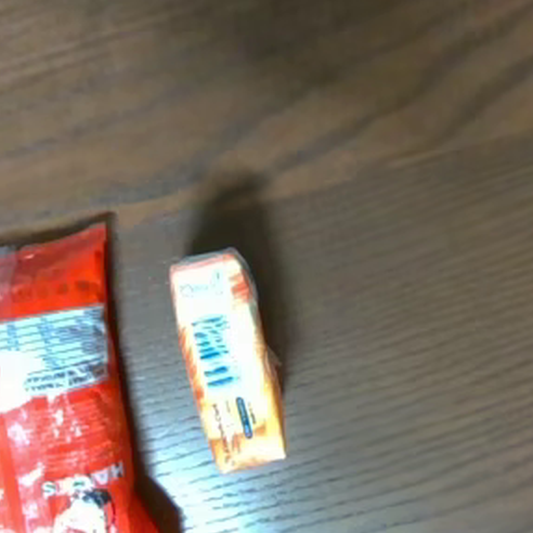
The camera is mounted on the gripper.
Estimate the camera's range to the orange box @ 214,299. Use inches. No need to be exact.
The orange box @ 214,299 sits about 8 in away.
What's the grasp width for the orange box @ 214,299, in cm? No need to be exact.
About 3 cm across.
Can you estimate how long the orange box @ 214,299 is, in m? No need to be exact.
About 0.08 m.
